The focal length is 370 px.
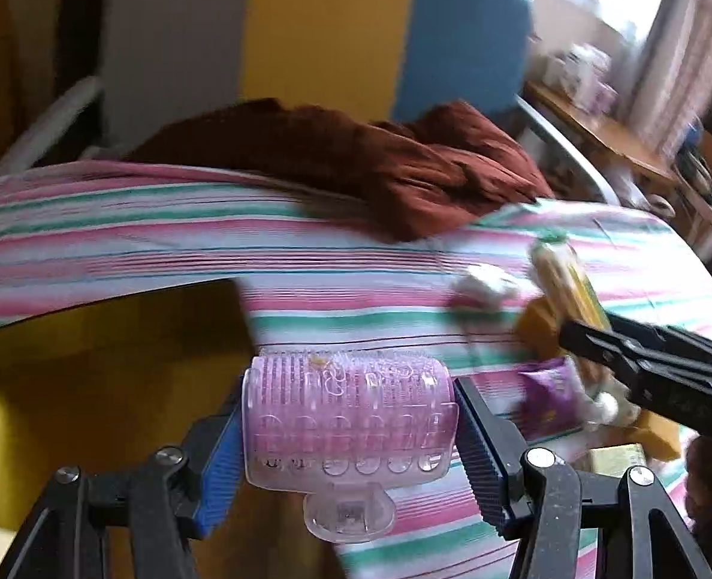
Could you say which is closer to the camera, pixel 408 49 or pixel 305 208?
pixel 305 208

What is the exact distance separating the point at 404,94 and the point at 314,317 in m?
0.752

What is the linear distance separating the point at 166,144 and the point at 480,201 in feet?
1.722

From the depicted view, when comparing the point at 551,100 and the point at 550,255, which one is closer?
the point at 550,255

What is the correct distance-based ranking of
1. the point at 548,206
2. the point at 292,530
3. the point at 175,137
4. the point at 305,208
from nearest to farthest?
the point at 292,530 → the point at 305,208 → the point at 548,206 → the point at 175,137

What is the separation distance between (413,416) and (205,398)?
0.606 ft

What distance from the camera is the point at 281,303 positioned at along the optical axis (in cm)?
29.9

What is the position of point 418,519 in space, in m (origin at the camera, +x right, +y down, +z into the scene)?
(0.041, 0.151, 0.206)

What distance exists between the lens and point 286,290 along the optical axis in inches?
12.14

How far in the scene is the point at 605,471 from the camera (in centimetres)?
21.4

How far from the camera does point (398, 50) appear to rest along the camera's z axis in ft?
2.465

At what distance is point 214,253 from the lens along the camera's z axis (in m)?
0.320

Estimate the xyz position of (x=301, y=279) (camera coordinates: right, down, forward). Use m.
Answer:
(-0.048, -0.008, 0.319)

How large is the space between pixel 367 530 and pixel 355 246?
0.909 feet

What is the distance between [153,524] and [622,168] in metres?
1.329

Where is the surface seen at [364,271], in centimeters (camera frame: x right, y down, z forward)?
(0.7, -1.6, 33.8)

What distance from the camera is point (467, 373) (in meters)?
0.288

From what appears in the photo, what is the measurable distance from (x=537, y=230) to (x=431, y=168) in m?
0.183

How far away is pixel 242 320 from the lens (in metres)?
0.269

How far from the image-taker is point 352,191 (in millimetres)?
391

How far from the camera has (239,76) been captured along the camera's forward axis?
72.7 centimetres

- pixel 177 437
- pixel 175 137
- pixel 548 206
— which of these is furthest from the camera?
pixel 175 137

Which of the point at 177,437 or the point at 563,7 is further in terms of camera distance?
the point at 563,7
